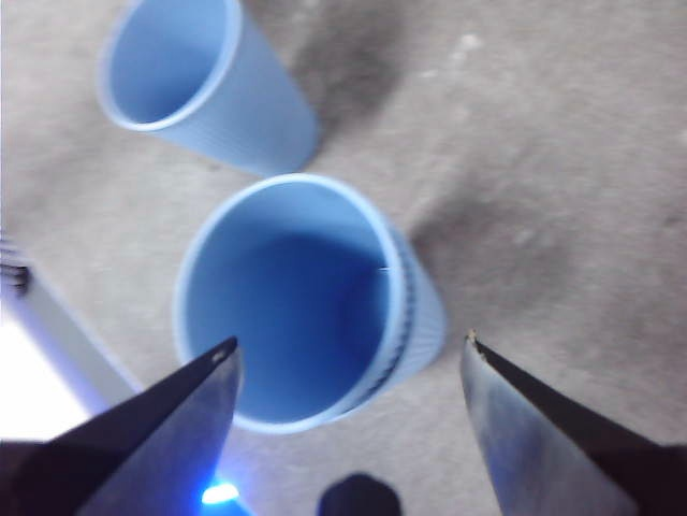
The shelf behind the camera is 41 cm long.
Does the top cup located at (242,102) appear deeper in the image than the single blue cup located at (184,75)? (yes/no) No
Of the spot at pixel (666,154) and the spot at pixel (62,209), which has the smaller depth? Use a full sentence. Of the spot at pixel (666,154) and the spot at pixel (62,209), the one in front from the camera's view is the spot at pixel (666,154).
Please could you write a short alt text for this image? A gripper reaches towards one of two blue cups on a rough, greyish surface.
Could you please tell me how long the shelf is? The shelf is 41 cm long.
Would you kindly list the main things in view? Two blue cups, gripper fingers, a blue light
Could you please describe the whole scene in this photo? Two blue cups sit on a rough, grey-brown surface, with the open end of each facing the camera. The dark-edged fingers of a gripper reach in from the bottom, on either side of the nearer cup. A bright white area and a glowing blue light can be seen towards the lower left.
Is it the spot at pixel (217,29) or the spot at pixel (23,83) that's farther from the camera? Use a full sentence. Out of the spot at pixel (217,29) and the spot at pixel (23,83), the one further from the camera is the spot at pixel (23,83).
